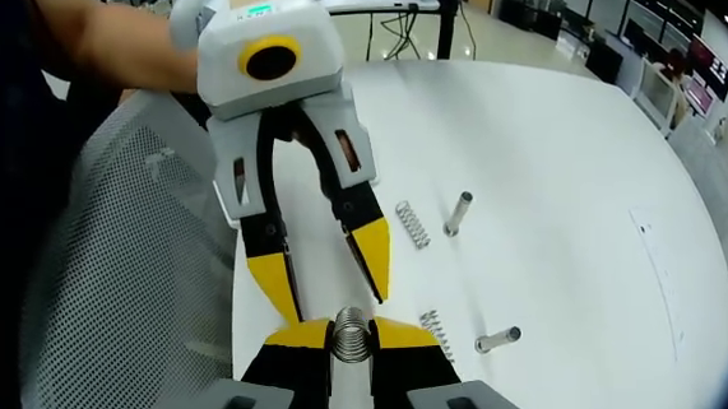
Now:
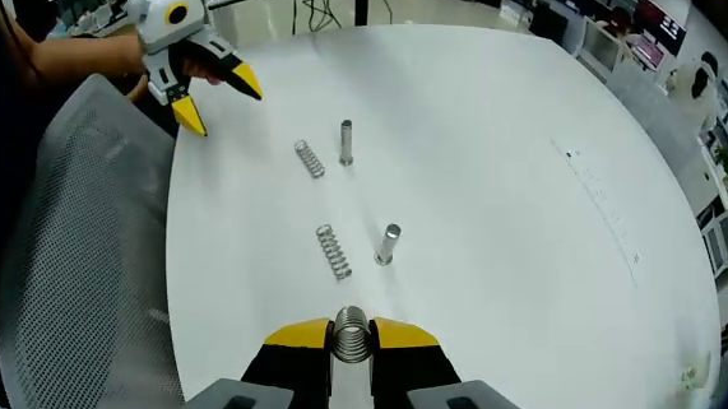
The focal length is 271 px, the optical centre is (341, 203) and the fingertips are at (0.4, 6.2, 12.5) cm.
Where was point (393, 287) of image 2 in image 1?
[487, 373]
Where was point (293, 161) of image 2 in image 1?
[395, 224]
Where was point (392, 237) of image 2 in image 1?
[510, 340]
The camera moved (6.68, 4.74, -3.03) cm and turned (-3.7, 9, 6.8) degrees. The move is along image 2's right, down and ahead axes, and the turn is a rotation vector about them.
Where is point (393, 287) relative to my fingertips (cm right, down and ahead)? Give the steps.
Match in image 1: (487, 373)
Lens distortion: too large to triangulate
Depth ≈ 23.0 cm
Right of the camera ≈ 4.6 cm
Down from the camera ≈ 7.5 cm
From the fingertips = (right, down, depth) - fingertips = (4.6, 7.5, 23.0) - (0.4, 6.2, 12.5) = (4.2, 1.3, 10.5) cm
Is that point where the fingertips would close? no
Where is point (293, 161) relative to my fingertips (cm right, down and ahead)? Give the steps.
Match in image 1: (395, 224)
Lens distortion: small
Corrected for the turn = (395, 224) rotated by (3.7, -9, -6.8) degrees = (353, 202)
Parallax in x = 353 - 293 = 60 px
Pixels from centre = 353 - 341 = 12 px
Depth = (focal length × move right - pixels from centre × move ahead) / parallax = (271 × 6.68 - 12 × (-3.03)) / 60 = (1810.28 - (-36.36)) / 60 = 1846.64 / 60 = 30.8 cm
Right of the camera = (x - centre x) × depth / focal length = (293 - 341) × 30.8 / 271 = -5.5 cm
Down from the camera = (y - centre y) × depth / focal length = (161 - 203) × 30.8 / 271 = -4.8 cm
From the fingertips = (right, down, depth) - fingertips = (-5.5, -4.8, 30.8) - (0.4, 6.2, 12.5) = (-5.9, -11.0, 18.3) cm
Is that point where the fingertips would close? no
